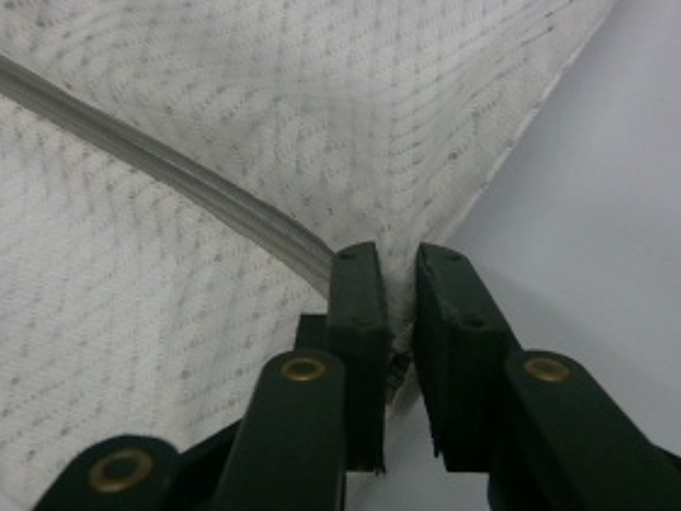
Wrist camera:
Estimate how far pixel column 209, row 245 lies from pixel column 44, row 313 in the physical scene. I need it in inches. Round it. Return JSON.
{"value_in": 2}
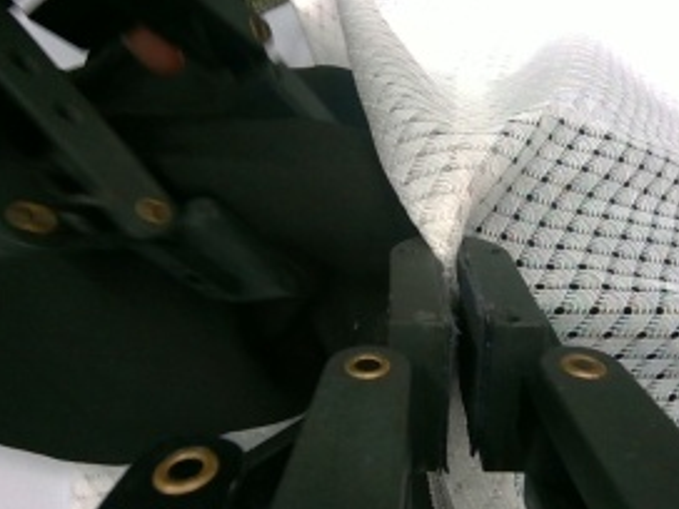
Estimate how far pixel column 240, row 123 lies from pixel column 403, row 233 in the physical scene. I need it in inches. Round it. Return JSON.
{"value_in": 2}
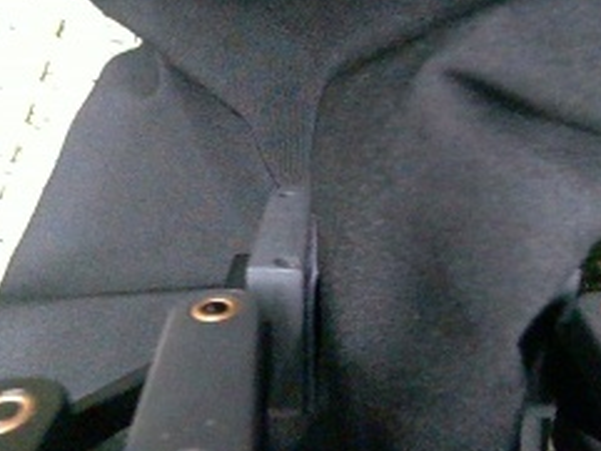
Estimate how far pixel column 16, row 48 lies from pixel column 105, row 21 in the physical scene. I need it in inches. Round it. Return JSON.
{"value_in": 1}
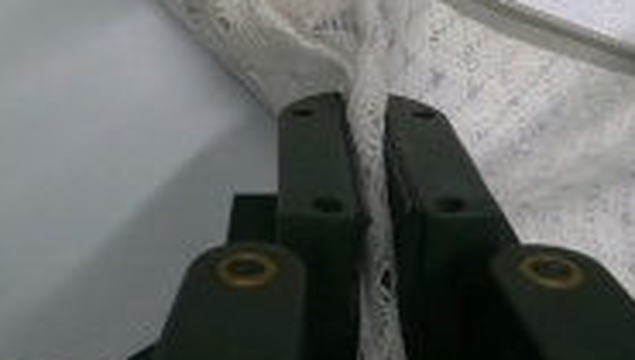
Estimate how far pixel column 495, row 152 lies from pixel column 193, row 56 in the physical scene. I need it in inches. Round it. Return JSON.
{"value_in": 2}
